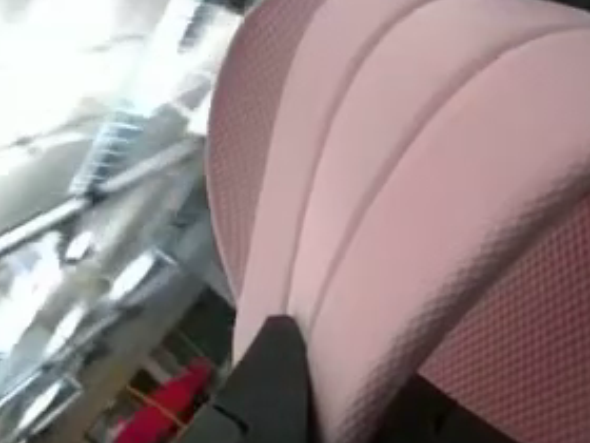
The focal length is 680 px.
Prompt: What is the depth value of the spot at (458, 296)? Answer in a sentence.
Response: The distance between the lens and the spot at (458, 296) is 7.5 cm.

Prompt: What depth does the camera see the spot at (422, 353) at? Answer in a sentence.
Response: The spot at (422, 353) has a depth from the camera of 7.7 cm.

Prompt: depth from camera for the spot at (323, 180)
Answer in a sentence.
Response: From the lens, the spot at (323, 180) is about 11.2 cm away.

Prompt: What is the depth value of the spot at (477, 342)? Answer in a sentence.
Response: The camera is separated from the spot at (477, 342) by 14.7 cm.

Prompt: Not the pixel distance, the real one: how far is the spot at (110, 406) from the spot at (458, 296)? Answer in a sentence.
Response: A straight line from the spot at (110, 406) to the spot at (458, 296) would be 539.5 cm long.

